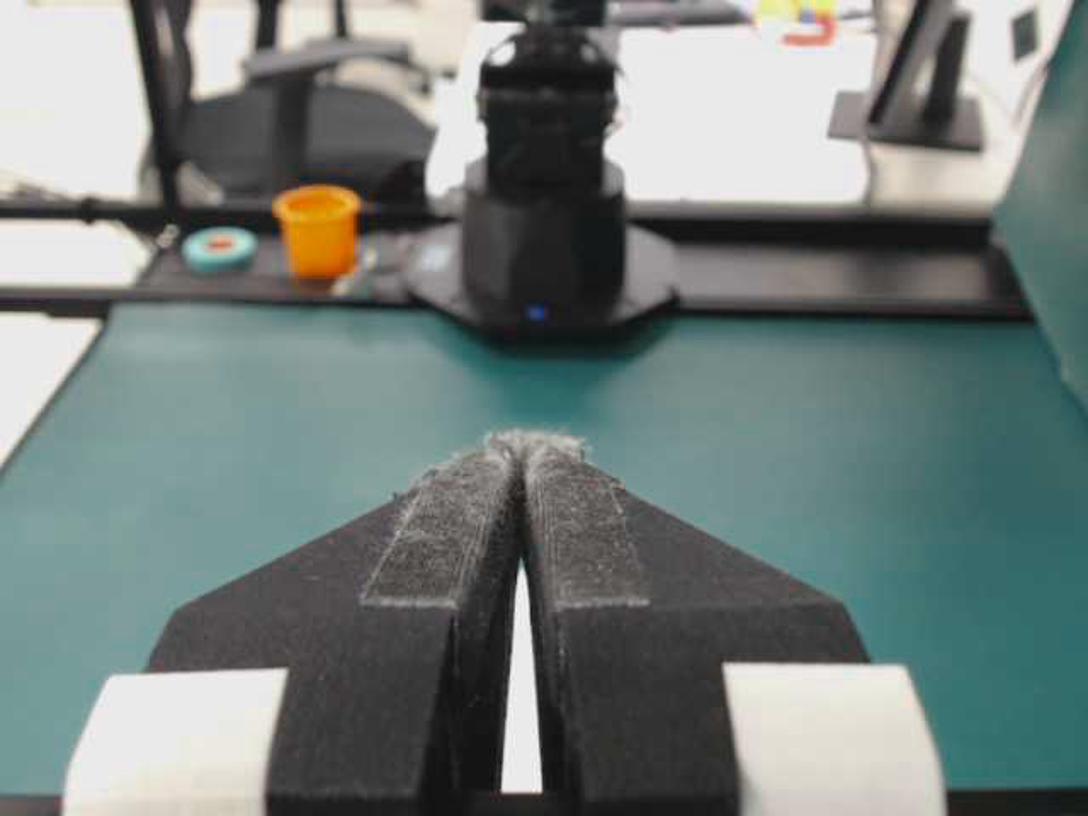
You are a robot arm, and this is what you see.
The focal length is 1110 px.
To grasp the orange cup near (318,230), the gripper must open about 5.2 centimeters.
